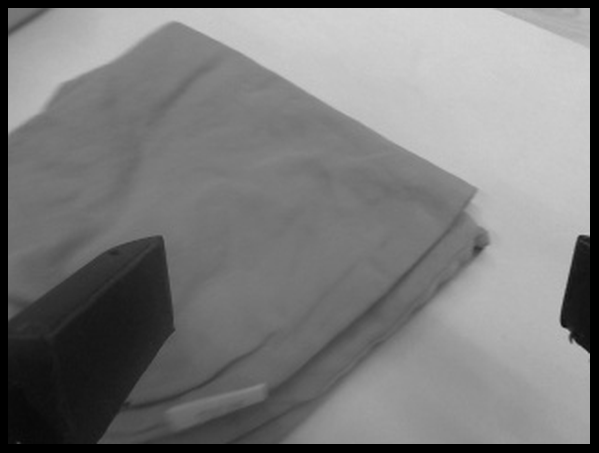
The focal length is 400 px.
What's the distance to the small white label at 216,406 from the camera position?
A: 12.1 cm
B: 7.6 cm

A: 12.1 cm

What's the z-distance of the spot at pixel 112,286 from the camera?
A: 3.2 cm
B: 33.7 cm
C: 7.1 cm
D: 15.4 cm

C: 7.1 cm

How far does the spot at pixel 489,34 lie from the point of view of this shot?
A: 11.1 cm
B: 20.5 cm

B: 20.5 cm

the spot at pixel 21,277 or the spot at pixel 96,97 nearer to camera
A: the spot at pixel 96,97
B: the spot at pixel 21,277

B: the spot at pixel 21,277

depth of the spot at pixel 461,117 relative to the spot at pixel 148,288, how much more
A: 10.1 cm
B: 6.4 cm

A: 10.1 cm

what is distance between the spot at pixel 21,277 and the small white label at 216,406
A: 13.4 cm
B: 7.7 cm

B: 7.7 cm

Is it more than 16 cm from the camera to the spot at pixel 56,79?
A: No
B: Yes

B: Yes

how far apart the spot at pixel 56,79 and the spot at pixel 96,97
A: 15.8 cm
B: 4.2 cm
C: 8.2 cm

C: 8.2 cm

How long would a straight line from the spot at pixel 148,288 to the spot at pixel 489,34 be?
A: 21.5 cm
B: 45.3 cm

A: 21.5 cm

